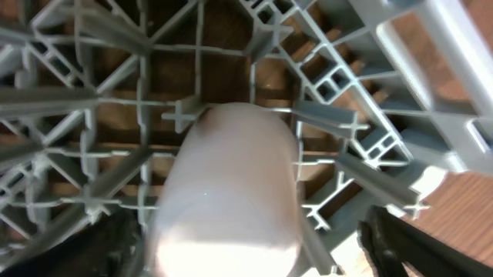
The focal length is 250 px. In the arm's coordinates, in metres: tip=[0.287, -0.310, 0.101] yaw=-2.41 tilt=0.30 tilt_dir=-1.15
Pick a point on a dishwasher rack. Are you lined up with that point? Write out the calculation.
Dishwasher rack: at (92, 91)
Spot straight below the gripper: (243, 229)
Offset right in the picture ≈ -0.096 m
Offset up in the picture ≈ 0.054 m
Picture right, in the arm's axes = (cos(yaw), sin(yaw)) = (cos(-2.41), sin(-2.41)) = (-0.744, -0.668)
Picture up, in the arm's axes = (-sin(yaw), cos(yaw)) = (0.668, -0.744)
Move = offset right * picture right + offset up * picture up = -0.096 * (-0.744, -0.668) + 0.054 * (0.668, -0.744) = (0.107, 0.024) m
Goal = tip + move = (0.287, -0.310) + (0.107, 0.024) = (0.394, -0.286) m
Length of the move = sqrt(0.107^2 + 0.024^2) = 0.110 m
Lined up (within 0.02 m)? 0.110 >= 0.02, so no
